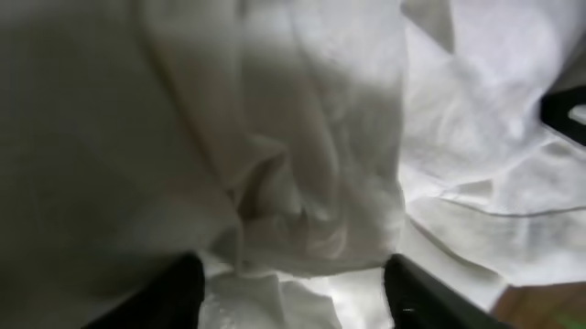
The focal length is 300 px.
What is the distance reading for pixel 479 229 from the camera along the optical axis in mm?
139

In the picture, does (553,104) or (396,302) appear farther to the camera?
(553,104)

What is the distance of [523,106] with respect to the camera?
131 millimetres

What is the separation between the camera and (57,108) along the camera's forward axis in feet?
0.263

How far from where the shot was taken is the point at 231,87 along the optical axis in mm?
87

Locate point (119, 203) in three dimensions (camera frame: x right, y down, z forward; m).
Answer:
(-0.053, 0.012, 0.089)

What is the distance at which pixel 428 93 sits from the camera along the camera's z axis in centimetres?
11.1

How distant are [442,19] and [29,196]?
0.144 meters

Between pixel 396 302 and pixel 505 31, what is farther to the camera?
pixel 505 31

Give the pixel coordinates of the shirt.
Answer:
(320, 137)

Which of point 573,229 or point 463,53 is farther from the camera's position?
point 573,229

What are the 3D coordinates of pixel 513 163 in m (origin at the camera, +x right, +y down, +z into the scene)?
(0.102, -0.001, 0.137)

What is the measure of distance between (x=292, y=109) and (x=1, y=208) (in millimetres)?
86

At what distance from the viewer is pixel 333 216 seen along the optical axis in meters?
0.107

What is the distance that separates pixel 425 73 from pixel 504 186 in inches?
3.03

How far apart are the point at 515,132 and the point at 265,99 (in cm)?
11.4

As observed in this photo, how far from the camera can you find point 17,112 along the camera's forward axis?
7.7 cm

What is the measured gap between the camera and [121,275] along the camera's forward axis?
9.4cm
